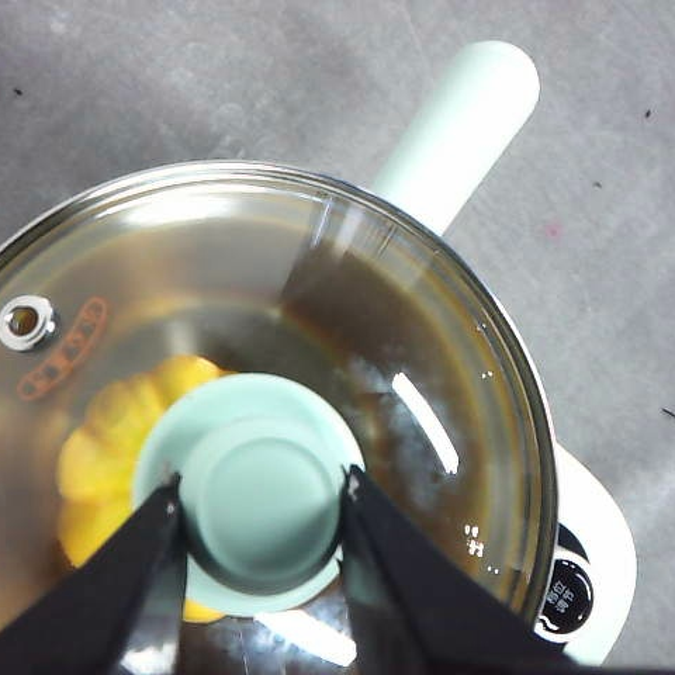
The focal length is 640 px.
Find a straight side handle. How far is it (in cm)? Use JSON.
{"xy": [456, 127], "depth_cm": 19.8}
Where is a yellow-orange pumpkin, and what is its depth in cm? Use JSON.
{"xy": [120, 436], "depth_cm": 15.9}
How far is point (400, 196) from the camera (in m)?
0.193
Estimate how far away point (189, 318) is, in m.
0.156
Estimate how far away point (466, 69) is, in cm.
20.6
